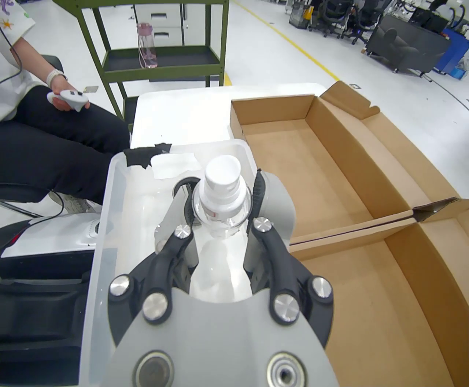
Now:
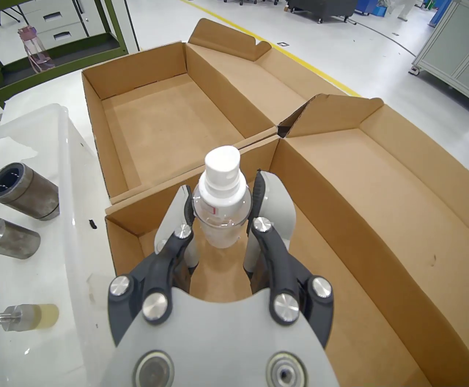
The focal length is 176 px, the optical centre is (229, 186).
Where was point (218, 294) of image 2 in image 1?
[342, 337]
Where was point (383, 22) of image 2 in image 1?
[459, 86]
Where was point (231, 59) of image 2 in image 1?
[349, 118]
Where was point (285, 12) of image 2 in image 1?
[362, 54]
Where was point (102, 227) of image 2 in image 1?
hidden
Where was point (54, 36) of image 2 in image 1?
[155, 34]
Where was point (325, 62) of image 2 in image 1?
[395, 114]
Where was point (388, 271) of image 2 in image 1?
out of view
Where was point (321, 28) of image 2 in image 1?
[395, 78]
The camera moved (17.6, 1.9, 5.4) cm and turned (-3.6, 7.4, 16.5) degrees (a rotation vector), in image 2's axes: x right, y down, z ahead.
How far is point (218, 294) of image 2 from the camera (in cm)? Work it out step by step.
In image 1: (342, 337)
Lens distortion: too large to triangulate
Depth ≈ 18.5 cm
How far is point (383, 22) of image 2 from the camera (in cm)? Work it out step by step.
In image 1: (459, 86)
Lens distortion: too large to triangulate
Depth ≈ 250.4 cm
